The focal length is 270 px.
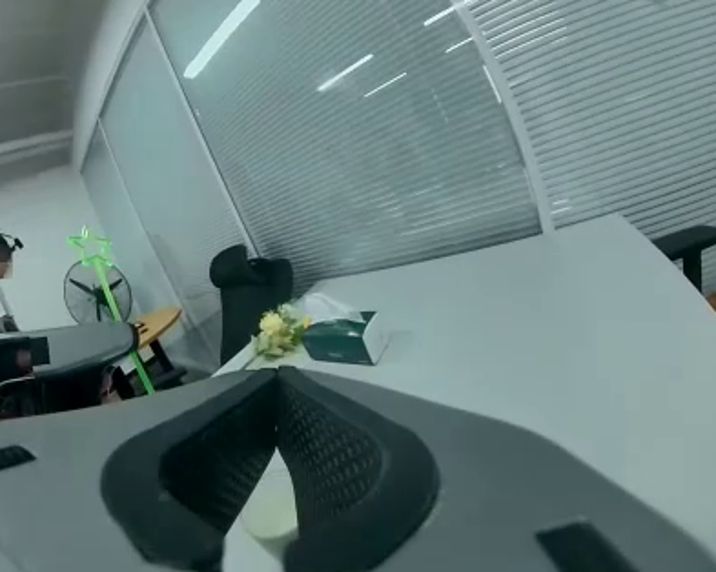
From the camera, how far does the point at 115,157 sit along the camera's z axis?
1335 mm

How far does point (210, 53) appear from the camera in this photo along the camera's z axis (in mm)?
753

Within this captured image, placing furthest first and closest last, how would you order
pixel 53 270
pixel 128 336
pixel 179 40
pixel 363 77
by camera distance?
pixel 53 270 → pixel 179 40 → pixel 363 77 → pixel 128 336

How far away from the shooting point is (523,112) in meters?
0.592

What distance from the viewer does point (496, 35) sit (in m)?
0.511

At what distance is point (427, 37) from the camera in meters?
0.565

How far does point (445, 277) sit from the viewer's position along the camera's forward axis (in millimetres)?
740

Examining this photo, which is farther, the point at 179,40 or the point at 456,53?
the point at 179,40

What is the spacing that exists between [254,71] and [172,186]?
0.857 meters

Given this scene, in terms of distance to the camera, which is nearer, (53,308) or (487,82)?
(487,82)

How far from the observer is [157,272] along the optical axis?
5.768ft

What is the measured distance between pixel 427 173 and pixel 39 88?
3.512m

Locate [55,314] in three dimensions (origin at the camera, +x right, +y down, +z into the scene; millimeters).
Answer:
(-2853, 439, 1692)

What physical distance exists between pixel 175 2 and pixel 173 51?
241 millimetres

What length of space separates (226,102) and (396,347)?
1.058 meters

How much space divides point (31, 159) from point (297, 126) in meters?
3.280

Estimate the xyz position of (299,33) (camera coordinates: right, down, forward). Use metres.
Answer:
(-0.134, -0.788, 0.641)

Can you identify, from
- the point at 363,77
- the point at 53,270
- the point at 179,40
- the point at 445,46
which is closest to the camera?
the point at 445,46

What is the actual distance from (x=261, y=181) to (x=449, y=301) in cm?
80.7

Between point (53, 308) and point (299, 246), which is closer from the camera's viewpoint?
point (299, 246)

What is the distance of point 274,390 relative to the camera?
10.0 centimetres

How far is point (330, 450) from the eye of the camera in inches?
3.19

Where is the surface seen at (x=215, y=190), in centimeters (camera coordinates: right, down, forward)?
(-64.7, -43.8, 110.6)
